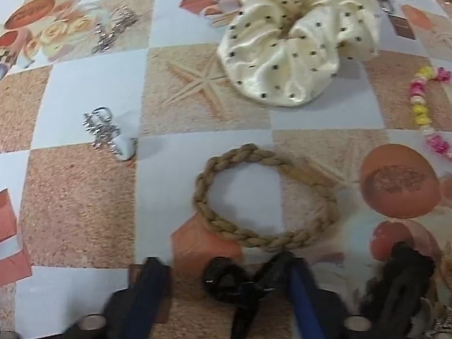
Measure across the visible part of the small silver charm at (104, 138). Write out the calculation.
Physical size ~ 1.6 cm
Opposite edges: (94, 147), (118, 127)
Size in the image = sqrt((118 - 94)**2 + (147 - 127)**2) = 31 px
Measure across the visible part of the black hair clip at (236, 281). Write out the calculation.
Physical size ~ 2.5 cm
Opposite edges: (209, 262), (261, 298)
Size in the image = sqrt((261 - 209)**2 + (298 - 262)**2) = 63 px
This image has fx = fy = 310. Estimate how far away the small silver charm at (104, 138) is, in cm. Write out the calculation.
Depth = focal length * physical size / size in the image = 310 * 1.6 / 31 = 16.0 cm
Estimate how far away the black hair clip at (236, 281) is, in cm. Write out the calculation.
Depth = focal length * physical size / size in the image = 310 * 2.5 / 63 = 12.3 cm
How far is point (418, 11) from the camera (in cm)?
19.7
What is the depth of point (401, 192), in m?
0.140
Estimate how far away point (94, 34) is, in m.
0.175
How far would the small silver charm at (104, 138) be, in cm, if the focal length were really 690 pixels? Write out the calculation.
Depth = focal length * physical size / size in the image = 690 * 1.6 / 31 = 35.6 cm
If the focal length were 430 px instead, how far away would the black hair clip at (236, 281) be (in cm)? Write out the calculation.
Depth = focal length * physical size / size in the image = 430 * 2.5 / 63 = 17.1 cm
